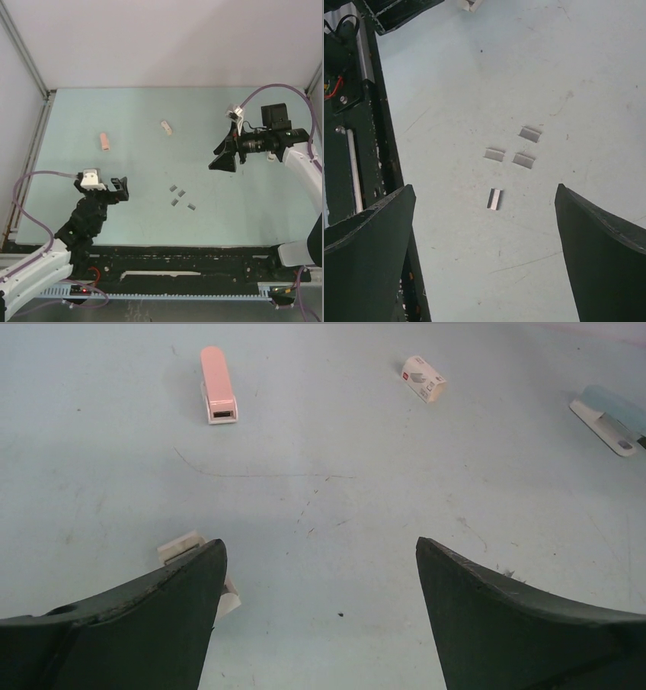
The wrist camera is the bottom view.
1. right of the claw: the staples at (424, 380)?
Yes
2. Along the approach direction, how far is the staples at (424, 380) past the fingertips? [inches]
11.4
